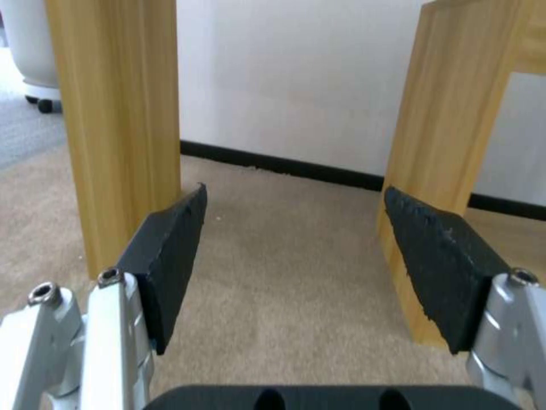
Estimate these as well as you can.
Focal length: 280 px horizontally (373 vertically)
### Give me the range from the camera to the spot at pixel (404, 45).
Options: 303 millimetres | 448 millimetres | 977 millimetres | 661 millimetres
977 millimetres

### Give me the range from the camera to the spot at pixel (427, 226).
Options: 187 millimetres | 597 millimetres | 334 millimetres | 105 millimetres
105 millimetres

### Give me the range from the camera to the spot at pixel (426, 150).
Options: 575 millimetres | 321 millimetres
575 millimetres

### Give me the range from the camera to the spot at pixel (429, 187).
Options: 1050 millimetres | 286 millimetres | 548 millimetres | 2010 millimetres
548 millimetres

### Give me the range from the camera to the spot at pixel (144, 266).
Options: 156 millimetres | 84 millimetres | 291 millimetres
84 millimetres

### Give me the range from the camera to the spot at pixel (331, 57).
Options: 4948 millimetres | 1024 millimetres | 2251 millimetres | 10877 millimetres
1024 millimetres

